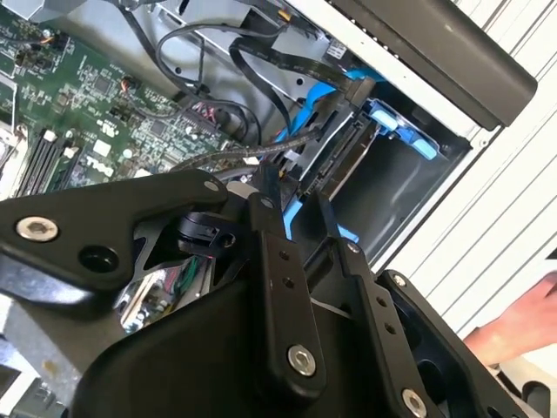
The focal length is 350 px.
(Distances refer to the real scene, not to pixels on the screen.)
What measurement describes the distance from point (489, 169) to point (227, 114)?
28.5 cm

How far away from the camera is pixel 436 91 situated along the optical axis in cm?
18.2

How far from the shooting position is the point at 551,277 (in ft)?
1.715

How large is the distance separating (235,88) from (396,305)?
27.1 cm

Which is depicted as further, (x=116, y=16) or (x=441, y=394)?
(x=116, y=16)

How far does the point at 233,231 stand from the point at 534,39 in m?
0.373

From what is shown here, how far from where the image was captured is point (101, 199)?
3.21 inches

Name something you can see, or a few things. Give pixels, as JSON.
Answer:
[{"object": "black braided wire", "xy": [253, 152]}]

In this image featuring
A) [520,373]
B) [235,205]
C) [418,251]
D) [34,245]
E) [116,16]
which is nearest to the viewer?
[34,245]

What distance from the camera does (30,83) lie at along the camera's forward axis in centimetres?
30.6

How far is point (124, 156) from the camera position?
0.328 metres

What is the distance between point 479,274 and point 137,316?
41.3 cm

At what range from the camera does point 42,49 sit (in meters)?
0.297

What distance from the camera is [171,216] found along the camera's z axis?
95 millimetres

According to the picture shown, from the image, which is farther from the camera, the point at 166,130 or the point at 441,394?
the point at 166,130

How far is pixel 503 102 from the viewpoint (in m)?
0.185

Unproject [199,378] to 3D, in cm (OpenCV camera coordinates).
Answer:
(-1.4, 3.0, 6.1)

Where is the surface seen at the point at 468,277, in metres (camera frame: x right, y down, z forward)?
(0.237, 0.087, 0.424)
